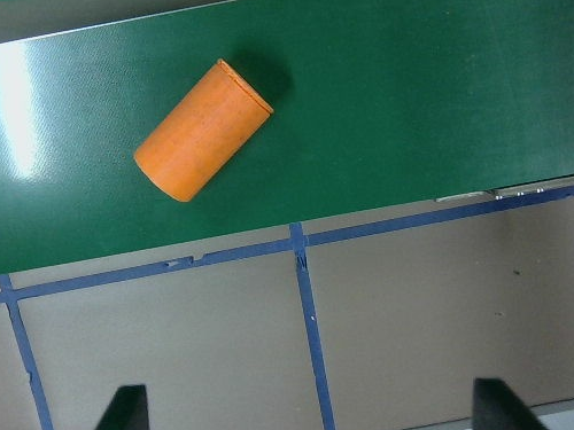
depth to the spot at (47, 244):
35.8 centimetres
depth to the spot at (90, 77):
33.7 centimetres
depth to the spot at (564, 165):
35.9 centimetres
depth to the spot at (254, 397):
46.6 centimetres
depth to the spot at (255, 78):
34.2 centimetres
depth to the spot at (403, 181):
35.7 centimetres
